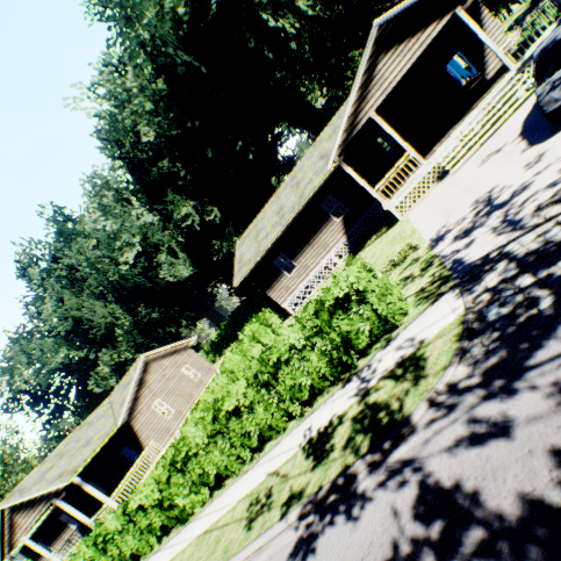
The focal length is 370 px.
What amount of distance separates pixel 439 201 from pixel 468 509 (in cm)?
1306

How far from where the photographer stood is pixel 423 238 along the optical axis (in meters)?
13.3

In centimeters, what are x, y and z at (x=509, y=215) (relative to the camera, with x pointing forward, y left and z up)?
(883, -562, 158)

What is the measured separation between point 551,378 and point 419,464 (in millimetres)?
2268

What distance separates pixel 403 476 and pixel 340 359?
477cm

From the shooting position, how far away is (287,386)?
10.7 m

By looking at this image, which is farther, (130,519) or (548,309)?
(130,519)

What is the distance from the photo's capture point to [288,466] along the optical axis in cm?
914

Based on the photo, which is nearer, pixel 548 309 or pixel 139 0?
pixel 548 309

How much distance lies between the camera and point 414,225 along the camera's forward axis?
618 inches

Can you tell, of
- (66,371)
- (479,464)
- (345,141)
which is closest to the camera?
(479,464)

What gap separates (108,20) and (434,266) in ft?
106

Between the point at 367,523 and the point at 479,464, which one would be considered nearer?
the point at 479,464

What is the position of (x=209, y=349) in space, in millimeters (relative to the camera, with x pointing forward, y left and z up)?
(60848, 11309, -11256)

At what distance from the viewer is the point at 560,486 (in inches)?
139

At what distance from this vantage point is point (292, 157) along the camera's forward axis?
47418 mm

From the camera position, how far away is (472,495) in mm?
4302

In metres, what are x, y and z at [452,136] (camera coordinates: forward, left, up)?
(16.73, -7.86, 6.51)

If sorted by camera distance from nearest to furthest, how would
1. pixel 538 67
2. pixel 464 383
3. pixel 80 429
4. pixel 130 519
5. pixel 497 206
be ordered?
pixel 464 383 < pixel 497 206 < pixel 538 67 < pixel 130 519 < pixel 80 429

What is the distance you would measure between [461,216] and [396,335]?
503 centimetres

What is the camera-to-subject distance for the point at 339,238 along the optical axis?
24.3m

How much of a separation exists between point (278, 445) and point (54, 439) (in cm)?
8946

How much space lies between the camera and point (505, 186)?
1028cm
